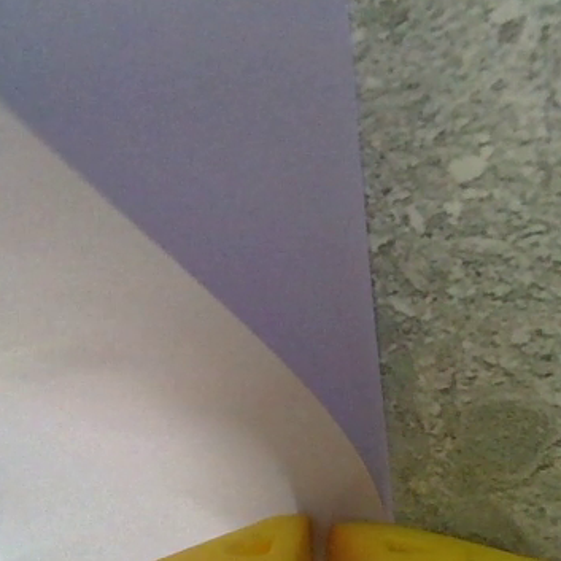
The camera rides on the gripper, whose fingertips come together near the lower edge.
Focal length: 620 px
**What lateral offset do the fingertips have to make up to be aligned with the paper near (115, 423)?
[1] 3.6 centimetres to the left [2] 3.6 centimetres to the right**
[1]

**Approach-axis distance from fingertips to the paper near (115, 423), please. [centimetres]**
1.1 centimetres.

